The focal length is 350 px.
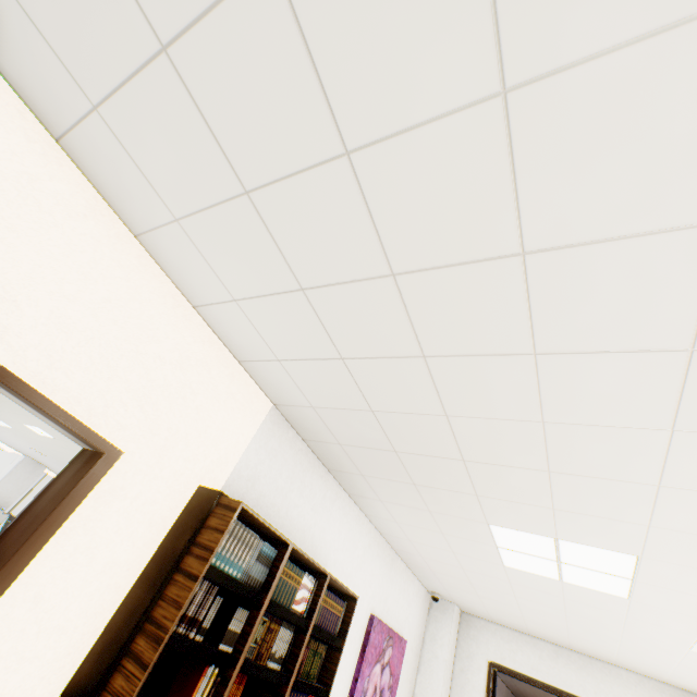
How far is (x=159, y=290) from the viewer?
206cm

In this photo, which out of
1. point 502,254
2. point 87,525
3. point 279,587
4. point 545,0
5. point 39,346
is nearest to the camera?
point 545,0

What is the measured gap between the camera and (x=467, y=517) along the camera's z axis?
9.86ft

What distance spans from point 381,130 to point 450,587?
5.71 m

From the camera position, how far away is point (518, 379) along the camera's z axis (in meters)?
1.66

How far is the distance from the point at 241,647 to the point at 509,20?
293 centimetres

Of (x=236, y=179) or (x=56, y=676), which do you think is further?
(x=56, y=676)

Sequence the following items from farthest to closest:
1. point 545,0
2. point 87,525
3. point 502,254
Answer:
point 87,525 > point 502,254 > point 545,0

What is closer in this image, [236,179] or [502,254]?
[502,254]

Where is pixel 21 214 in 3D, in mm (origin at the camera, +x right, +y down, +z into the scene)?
(-1447, -595, 1541)

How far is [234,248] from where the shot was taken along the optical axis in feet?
5.67

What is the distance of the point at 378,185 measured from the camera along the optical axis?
1247 millimetres

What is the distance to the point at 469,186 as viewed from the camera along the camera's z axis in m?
1.14

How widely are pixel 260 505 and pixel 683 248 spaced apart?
2.77m

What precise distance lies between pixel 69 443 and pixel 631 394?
34.9 feet

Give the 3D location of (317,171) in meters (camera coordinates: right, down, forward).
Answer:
(-0.12, -0.66, 1.29)

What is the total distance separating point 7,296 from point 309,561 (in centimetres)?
238

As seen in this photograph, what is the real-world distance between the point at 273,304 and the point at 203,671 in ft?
6.44

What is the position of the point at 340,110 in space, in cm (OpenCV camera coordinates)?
(-3, -76, 112)

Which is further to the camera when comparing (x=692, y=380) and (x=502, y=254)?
(x=692, y=380)

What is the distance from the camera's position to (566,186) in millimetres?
1044

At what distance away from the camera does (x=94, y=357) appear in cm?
176

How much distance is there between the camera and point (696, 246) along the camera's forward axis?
1032 millimetres
